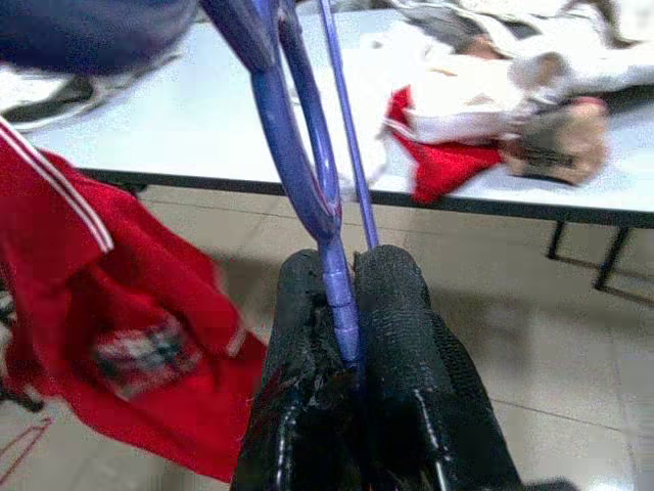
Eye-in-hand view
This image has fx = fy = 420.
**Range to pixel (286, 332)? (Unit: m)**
0.068 meters.

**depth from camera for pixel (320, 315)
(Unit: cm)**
7.1 centimeters.

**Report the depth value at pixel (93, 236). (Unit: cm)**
30.6 centimeters.

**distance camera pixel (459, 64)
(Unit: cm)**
40.6 centimeters.

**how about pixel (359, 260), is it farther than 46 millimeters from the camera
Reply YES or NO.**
YES.

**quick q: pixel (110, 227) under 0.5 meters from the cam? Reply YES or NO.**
YES.

